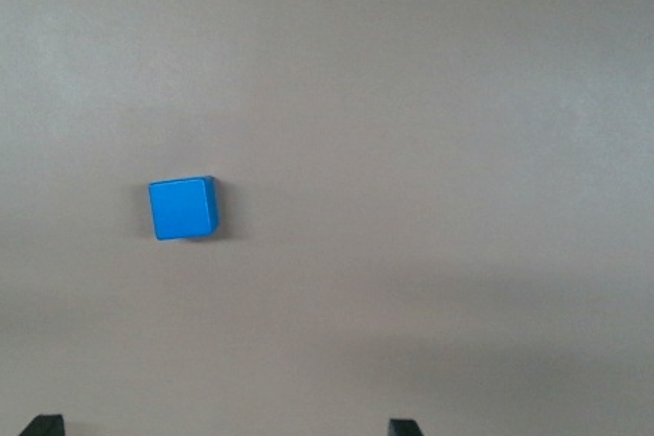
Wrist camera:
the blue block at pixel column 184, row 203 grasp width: 5.6 cm
